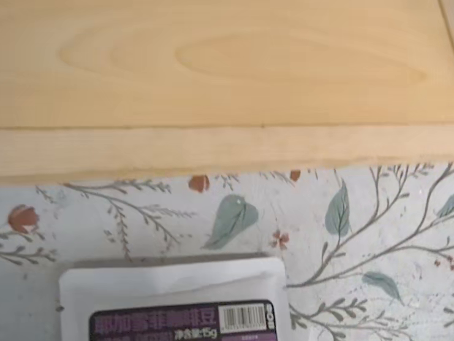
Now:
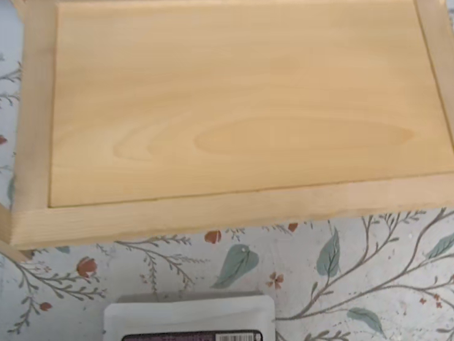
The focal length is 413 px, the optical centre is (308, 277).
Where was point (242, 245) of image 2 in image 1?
[237, 196]
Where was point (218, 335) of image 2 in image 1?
[221, 308]
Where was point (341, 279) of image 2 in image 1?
[353, 239]
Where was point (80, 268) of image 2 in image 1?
[14, 221]
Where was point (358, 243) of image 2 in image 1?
[367, 198]
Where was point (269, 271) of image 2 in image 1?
[272, 228]
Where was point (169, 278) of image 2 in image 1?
[145, 235]
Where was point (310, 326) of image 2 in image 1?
[323, 294]
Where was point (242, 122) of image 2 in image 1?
[235, 38]
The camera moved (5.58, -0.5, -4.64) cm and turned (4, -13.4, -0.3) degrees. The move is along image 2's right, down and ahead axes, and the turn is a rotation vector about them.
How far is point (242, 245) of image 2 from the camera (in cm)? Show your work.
In image 1: (237, 196)
Lens distortion: small, but non-square pixels can throw off triangulation
Depth ~ 26.2 cm
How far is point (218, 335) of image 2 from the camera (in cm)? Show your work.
In image 1: (221, 308)
Lens distortion: small
With the camera's turn undone = (221, 308) rotated by (-4, 13.4, 0.3) degrees = (318, 336)
Shift in x = 318 - 218 = 100 px
Pixels from centre = 318 - 308 = 10 px
Depth = (focal length * move right - pixels from centre * move ahead) / shift = (413 * 5.58 - 10 * (-4.64)) / 100 = (2304.54 - (-46.4)) / 100 = 2350.94 / 100 = 23.5 cm
